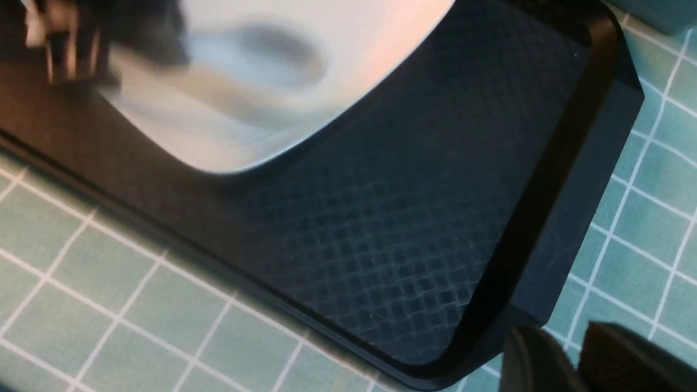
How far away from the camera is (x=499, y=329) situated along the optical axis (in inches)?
12.74

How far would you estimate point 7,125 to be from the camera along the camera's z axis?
347 millimetres

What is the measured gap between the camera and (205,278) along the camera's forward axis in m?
0.337

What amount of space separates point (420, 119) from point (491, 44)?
80 millimetres

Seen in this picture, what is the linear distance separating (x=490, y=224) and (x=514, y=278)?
46 mm

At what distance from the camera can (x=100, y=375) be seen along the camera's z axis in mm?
313

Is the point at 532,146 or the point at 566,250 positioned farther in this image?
the point at 532,146

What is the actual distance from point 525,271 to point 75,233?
260 mm

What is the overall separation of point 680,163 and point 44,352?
0.421 meters

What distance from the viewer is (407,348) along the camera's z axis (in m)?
0.337

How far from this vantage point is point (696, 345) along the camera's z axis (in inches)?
14.40

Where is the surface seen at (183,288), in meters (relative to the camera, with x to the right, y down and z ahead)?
(-0.095, 0.053, 0.333)

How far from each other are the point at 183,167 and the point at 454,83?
0.617 feet

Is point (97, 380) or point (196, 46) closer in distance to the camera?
point (97, 380)

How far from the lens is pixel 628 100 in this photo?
378 millimetres

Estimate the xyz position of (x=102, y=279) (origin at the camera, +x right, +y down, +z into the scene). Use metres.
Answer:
(-0.139, 0.047, 0.329)

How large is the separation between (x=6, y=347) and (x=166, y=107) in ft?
0.526

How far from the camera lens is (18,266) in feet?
1.068

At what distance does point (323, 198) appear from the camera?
360 millimetres

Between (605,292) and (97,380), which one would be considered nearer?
(97,380)

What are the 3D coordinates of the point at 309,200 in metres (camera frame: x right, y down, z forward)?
(-0.024, 0.003, 0.359)
